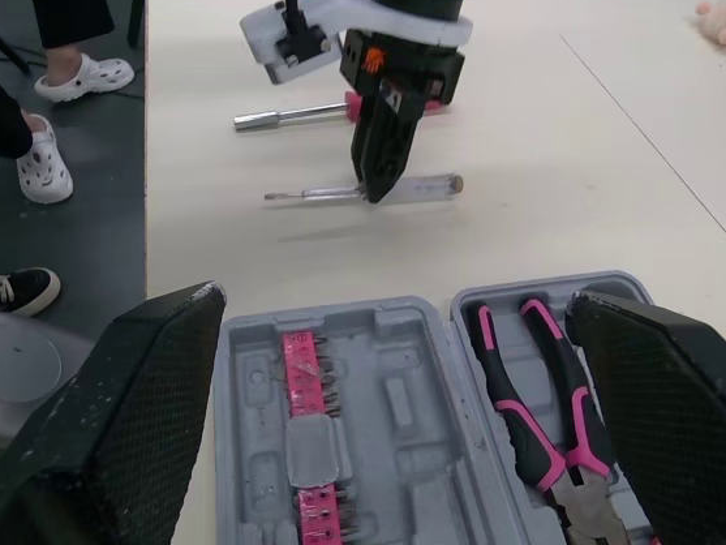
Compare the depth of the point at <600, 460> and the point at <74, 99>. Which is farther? The point at <74, 99>
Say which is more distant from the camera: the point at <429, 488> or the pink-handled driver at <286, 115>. The pink-handled driver at <286, 115>
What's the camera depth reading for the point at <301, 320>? 27.3 cm
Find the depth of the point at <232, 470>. 22.8 cm
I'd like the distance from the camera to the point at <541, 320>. 27.8 cm
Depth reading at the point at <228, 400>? 24.8 cm
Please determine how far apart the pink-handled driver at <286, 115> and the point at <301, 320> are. 18.9 cm
